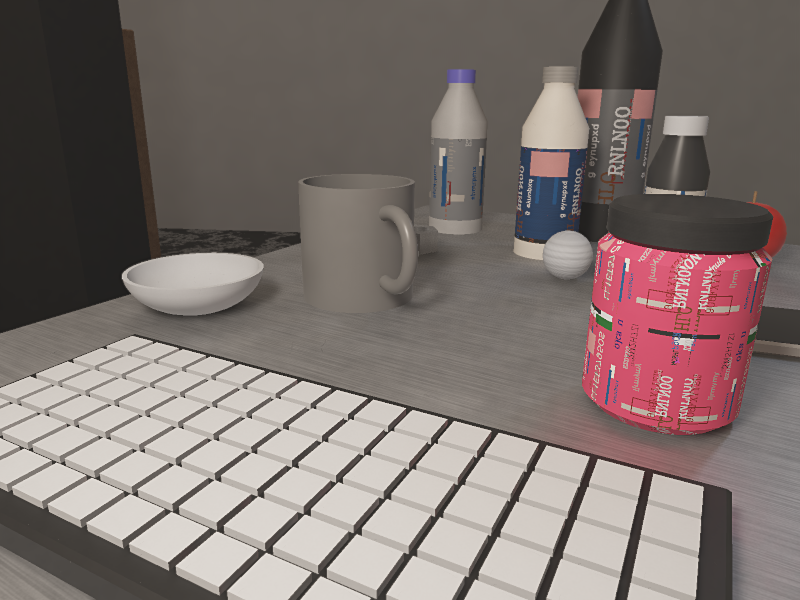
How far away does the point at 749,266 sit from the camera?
24.1 centimetres

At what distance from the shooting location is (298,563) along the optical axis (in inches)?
6.81

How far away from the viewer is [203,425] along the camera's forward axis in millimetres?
240

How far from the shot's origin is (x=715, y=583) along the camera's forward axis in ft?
0.552

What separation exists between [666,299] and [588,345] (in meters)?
0.052

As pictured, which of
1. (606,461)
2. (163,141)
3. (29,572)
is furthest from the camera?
(163,141)

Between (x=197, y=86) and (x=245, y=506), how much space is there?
391.9cm

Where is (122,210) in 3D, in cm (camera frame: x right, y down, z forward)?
(-61.4, -19.8, 133.0)

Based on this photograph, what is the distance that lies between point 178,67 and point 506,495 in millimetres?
3994

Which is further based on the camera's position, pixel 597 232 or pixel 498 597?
pixel 597 232

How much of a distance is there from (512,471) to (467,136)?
47.1 cm

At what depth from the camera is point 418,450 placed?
0.737 ft

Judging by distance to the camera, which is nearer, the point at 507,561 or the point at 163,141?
the point at 507,561

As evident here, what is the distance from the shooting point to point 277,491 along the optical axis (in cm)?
20.1

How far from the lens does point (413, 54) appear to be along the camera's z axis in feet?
11.465

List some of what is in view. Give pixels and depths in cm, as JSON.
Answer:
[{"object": "bottle", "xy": [458, 158], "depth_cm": 62.9}, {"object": "keyboard", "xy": [325, 494], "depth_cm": 20.4}]

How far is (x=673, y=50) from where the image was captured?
3.357 m

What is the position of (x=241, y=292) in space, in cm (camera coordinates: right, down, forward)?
(-10.5, -0.5, 40.0)
